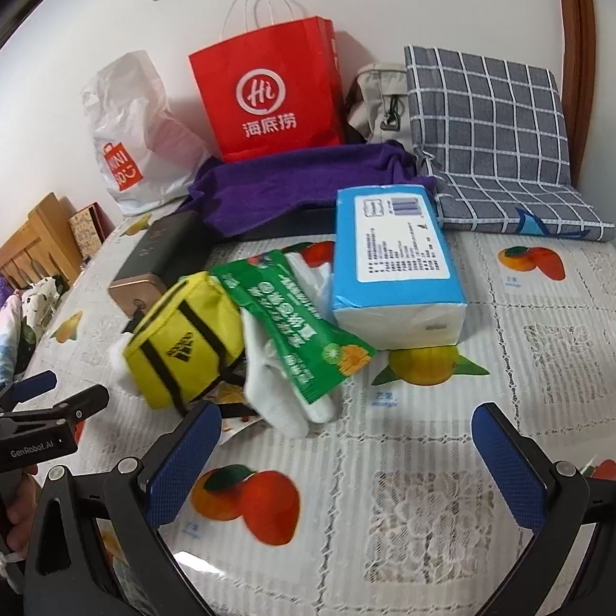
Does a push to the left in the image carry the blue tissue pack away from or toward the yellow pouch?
toward
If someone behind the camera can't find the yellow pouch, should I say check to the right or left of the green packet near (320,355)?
left
